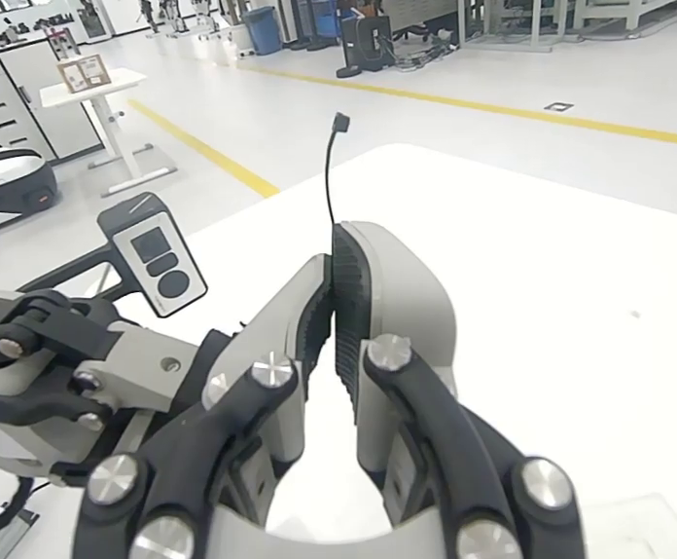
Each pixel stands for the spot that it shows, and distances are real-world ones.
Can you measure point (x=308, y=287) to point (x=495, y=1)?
About 4.80 m.
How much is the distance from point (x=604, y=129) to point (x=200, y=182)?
About 2.25 m.
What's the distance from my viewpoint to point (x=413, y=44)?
About 4.10 m.
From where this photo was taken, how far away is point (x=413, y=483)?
About 0.08 m.
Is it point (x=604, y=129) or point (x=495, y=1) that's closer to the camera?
Point (x=604, y=129).
